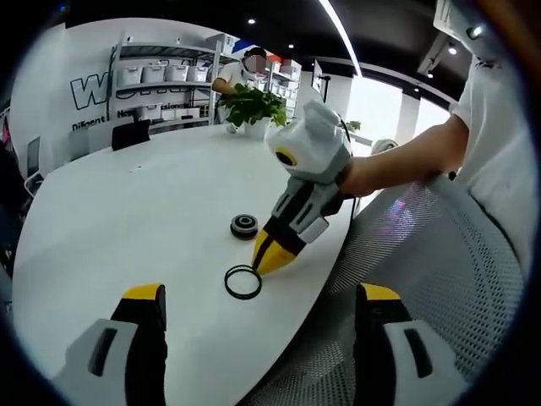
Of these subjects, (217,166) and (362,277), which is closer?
(362,277)

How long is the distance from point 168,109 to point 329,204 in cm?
268.3

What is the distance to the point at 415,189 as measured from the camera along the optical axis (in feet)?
0.76

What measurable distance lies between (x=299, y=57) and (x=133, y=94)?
470.9 centimetres

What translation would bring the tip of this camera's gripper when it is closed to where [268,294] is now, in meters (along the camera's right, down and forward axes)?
(-0.002, 0.047, 0.076)

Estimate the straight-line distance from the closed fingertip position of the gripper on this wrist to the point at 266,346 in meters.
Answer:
0.08

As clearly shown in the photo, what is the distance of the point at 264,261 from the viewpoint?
19.7 cm

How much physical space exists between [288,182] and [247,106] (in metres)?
0.75

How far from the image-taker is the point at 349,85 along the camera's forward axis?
14.181ft

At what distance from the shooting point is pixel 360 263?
25.2 centimetres

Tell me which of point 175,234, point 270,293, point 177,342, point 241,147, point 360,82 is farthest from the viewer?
point 360,82

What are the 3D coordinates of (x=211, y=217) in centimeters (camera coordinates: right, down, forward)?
(-9.6, 2.2, 30.2)

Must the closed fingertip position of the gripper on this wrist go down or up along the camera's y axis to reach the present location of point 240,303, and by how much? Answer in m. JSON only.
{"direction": "down", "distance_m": 0.051}

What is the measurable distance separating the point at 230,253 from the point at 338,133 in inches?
8.04

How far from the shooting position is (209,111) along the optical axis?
89.41 inches

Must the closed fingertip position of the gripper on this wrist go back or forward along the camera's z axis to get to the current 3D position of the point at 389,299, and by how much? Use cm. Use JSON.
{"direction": "back", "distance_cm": 4.1}

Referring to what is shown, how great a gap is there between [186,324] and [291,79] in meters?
5.09

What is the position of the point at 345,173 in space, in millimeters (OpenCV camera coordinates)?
(93, -37, 195)

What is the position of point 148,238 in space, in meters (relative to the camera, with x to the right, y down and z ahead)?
(-0.185, 0.052, 0.231)

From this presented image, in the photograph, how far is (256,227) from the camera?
26.9 cm

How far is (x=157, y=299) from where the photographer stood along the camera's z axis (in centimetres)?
7.7

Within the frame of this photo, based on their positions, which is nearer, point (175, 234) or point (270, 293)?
point (270, 293)

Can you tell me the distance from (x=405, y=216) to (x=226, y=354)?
30.7cm

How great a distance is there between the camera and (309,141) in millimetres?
161

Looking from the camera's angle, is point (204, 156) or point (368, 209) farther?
point (204, 156)

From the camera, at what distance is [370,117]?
439.2 cm

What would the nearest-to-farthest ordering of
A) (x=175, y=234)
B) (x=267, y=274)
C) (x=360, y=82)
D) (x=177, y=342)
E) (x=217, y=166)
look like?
(x=177, y=342), (x=267, y=274), (x=175, y=234), (x=217, y=166), (x=360, y=82)
